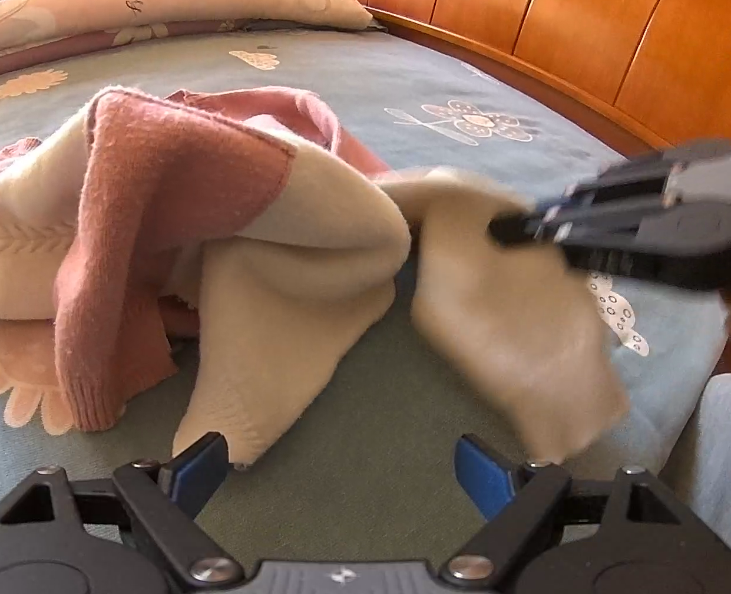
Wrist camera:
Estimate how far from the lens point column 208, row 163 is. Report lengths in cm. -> That's 14.3 cm.
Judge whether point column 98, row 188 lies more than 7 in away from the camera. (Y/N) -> N
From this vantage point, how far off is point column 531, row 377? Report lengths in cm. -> That's 21.1 cm.
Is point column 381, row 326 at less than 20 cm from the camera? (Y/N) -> N
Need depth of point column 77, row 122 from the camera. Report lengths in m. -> Roughly 0.140 m.
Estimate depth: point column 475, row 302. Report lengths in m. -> 0.229 m.
